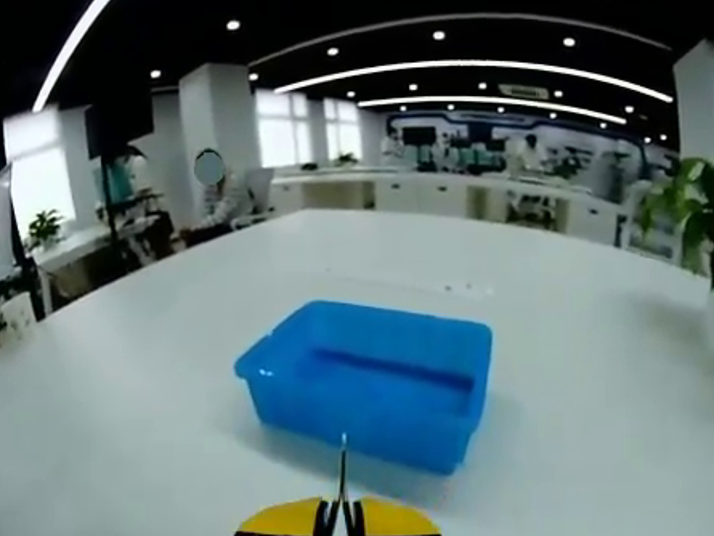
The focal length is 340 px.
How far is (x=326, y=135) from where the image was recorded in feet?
19.42

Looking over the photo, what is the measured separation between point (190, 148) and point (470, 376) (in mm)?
4646

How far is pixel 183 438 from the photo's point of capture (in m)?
0.21

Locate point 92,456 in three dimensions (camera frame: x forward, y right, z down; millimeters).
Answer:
(181, -217, 141)

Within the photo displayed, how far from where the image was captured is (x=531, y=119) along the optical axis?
4797 millimetres

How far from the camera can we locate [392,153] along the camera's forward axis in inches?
224.06

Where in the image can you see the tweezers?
[344, 479]

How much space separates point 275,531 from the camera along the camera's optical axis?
6.4 cm

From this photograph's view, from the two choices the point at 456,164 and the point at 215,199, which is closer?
the point at 215,199

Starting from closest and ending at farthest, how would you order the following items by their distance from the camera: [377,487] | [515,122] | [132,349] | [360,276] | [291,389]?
1. [377,487]
2. [291,389]
3. [132,349]
4. [360,276]
5. [515,122]

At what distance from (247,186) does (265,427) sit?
228.0cm

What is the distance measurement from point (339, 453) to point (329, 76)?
575.1 centimetres

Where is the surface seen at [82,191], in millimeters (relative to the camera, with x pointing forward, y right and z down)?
(3323, -3511, -1231)

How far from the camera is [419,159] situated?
5443mm

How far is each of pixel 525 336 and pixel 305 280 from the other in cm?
32.8

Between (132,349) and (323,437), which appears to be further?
(132,349)

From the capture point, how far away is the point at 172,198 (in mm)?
4305

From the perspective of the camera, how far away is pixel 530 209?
13.249 ft
